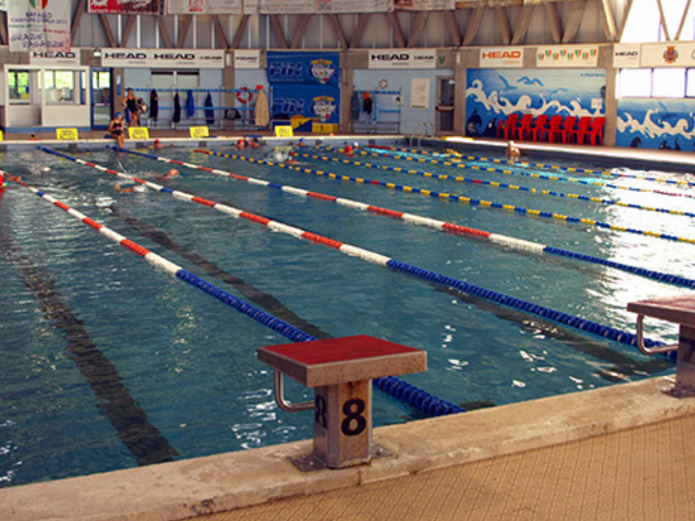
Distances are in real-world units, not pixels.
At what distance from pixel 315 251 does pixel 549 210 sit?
4924 mm

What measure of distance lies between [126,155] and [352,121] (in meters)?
10.4

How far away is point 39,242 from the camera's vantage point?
10.2m

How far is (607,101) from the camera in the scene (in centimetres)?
2512

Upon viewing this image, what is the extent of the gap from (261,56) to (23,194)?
18.3m

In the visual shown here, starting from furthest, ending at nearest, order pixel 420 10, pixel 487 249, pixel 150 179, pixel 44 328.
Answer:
pixel 420 10 → pixel 150 179 → pixel 487 249 → pixel 44 328

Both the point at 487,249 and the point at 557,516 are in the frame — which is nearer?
the point at 557,516

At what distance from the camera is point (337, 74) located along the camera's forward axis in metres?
31.0

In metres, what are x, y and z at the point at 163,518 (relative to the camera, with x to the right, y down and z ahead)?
(-0.61, 0.86, 3.11)

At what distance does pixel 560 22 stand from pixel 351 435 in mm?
24835

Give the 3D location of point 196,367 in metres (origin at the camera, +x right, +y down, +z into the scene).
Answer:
(-0.97, 0.69, 5.96)

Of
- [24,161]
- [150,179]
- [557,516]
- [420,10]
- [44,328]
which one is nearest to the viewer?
[557,516]

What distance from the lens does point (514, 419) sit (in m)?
4.02

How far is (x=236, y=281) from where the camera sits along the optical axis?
8.49 meters

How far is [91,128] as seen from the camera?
101 ft

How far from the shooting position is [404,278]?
865 centimetres

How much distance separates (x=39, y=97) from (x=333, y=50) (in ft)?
31.9

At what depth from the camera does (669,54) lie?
23.2 metres

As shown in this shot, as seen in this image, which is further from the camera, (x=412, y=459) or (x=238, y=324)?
(x=238, y=324)

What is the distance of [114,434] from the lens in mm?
4900

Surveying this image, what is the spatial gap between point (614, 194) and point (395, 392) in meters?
11.1

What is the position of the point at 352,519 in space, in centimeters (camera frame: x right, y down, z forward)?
(2, 87, 311)

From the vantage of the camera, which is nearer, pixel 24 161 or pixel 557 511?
pixel 557 511
